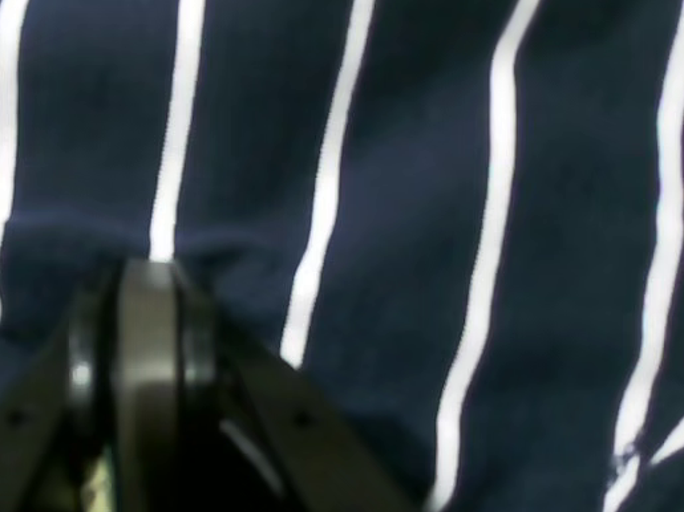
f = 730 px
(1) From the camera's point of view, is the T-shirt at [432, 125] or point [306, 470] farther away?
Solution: That's the T-shirt at [432, 125].
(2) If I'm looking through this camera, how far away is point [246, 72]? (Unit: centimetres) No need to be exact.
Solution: I'd say 12 cm.
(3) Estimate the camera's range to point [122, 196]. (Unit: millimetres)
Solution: Depth: 120 mm.
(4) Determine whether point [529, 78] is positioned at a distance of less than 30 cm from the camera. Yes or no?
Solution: Yes
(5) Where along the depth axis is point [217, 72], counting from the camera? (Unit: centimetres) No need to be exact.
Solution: Its depth is about 12 cm.
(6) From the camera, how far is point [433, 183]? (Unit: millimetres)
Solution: I'd say 129 mm.
